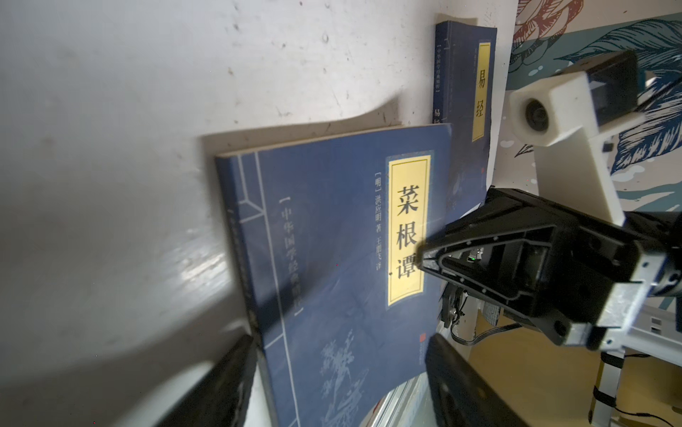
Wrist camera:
Operator: If the gripper had to move its fingertip point to the yellow label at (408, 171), what x, y, z displacement in centimetres along the camera axes (x right, y down, z forward) would that be?
Robot: 4.1, -7.1, 4.7
Operator: Give the 3D coordinates of the book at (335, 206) relative to the camera origin, in centimetres, with the axis convention x right, y down, z forward.
Robot: -0.2, -0.1, 10.7
